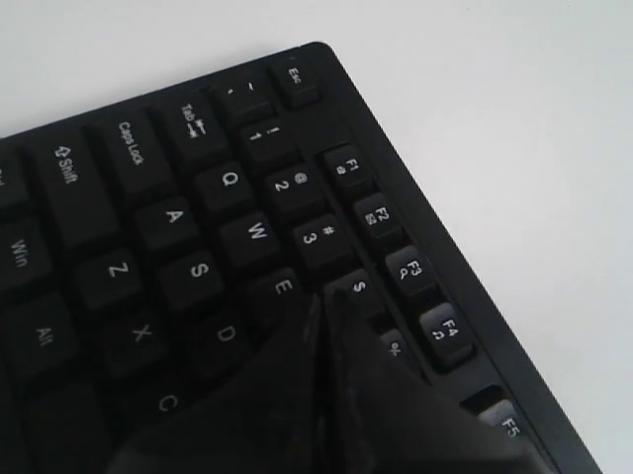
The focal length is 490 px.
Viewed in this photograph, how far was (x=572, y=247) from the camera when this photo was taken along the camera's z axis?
0.180m

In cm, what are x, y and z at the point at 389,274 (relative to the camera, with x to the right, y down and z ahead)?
(2.1, 1.6, 14.1)

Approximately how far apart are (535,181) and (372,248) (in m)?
0.083

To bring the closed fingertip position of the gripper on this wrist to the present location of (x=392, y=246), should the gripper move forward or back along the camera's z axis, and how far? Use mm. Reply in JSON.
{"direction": "forward", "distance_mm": 26}

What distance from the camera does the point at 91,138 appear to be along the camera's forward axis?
14.9cm

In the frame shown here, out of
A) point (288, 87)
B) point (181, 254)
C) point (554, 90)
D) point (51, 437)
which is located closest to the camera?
point (51, 437)

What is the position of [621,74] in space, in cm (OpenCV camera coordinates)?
(13.5, -6.3, 21.7)

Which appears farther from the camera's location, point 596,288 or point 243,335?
point 596,288

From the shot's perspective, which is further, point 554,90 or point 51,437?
point 554,90

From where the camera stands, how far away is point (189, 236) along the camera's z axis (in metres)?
0.139

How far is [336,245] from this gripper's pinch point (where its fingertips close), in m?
0.034

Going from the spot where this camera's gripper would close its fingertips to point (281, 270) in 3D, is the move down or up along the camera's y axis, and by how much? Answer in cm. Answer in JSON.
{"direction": "up", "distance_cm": 1.9}

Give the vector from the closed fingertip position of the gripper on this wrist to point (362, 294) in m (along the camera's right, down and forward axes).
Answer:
(0.012, -0.012, 0.017)

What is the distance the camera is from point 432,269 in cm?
14.4

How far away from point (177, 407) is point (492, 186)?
0.433ft

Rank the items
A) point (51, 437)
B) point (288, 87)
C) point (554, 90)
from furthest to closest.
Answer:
1. point (554, 90)
2. point (288, 87)
3. point (51, 437)

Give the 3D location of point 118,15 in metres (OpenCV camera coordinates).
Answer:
(-0.074, -0.076, 0.184)

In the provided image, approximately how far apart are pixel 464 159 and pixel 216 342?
115mm

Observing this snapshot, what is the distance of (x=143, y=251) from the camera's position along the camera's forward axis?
13.6 centimetres

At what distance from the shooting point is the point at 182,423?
61 millimetres

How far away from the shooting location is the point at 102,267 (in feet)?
0.434

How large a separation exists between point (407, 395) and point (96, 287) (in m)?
0.092

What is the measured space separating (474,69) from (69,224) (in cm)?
16.3

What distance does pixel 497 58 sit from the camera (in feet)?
0.685

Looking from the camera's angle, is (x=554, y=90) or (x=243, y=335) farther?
(x=554, y=90)

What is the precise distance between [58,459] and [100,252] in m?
0.051

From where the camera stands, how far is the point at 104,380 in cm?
12.2
